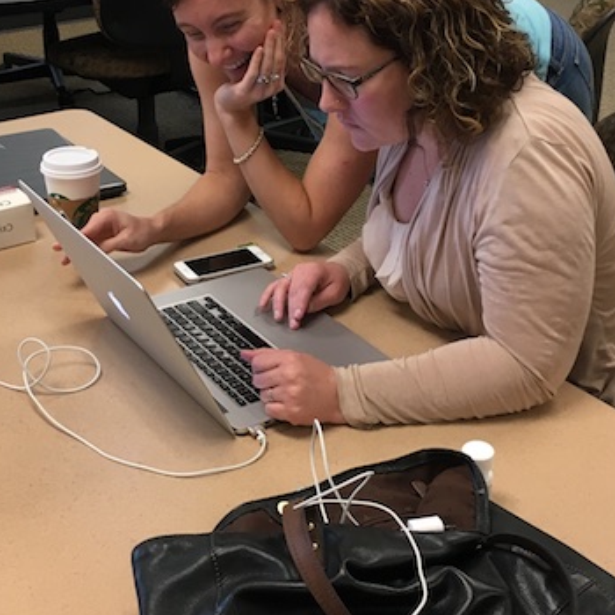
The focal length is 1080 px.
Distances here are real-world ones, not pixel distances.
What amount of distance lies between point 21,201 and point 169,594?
877 mm

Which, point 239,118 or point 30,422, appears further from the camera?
point 239,118

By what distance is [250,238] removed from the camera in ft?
5.46

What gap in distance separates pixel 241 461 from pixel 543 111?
0.51 m

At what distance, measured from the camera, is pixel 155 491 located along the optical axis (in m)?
1.12

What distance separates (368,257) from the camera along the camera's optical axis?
4.82 feet

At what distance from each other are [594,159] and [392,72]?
9.9 inches

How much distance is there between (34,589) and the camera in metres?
1.00

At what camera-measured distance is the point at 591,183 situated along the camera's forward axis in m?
1.21

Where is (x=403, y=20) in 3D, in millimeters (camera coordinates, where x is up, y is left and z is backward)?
(315, -105, -1172)

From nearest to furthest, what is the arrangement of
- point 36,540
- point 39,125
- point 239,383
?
1. point 36,540
2. point 239,383
3. point 39,125

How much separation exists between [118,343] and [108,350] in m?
0.02

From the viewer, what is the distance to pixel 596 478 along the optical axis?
112 cm

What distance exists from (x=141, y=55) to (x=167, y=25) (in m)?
0.21

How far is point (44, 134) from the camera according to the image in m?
1.97

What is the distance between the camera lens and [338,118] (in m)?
1.35

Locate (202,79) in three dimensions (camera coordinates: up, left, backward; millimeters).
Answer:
(371, 171, -1750)

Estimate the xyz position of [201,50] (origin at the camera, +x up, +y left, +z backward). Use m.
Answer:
(0.41, 0.17, -1.69)

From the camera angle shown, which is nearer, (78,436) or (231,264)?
(78,436)

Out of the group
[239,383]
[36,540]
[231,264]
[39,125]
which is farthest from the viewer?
[39,125]

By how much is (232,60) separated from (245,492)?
81 centimetres

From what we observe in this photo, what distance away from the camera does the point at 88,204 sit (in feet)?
5.11
